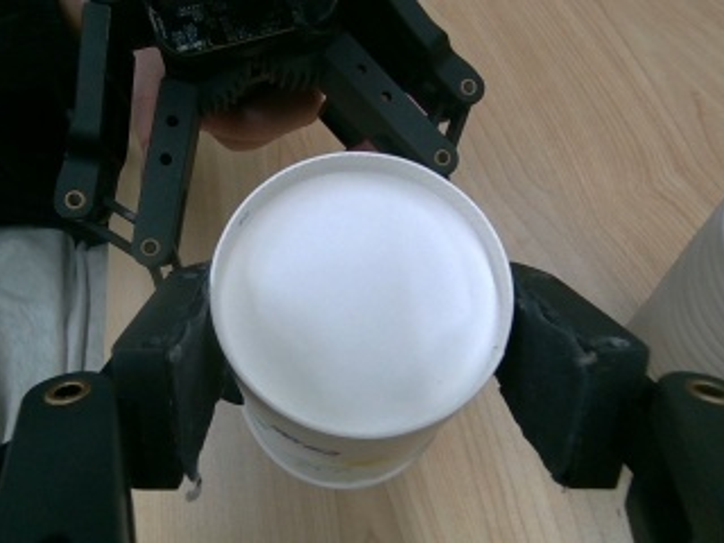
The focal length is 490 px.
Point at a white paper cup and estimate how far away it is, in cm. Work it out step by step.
Location: (360, 286)
Edges: (244, 203), (454, 412)
Size in pixels = sqrt((454 - 244)**2 + (412 - 203)**2) = 296 px
Physical size ~ 4.9 cm
Distance = focal length * physical size / size in pixels = 490 * 4.9 / 296 = 8.1 cm
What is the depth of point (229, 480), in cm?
22.5
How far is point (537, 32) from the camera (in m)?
0.31
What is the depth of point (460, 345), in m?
0.08
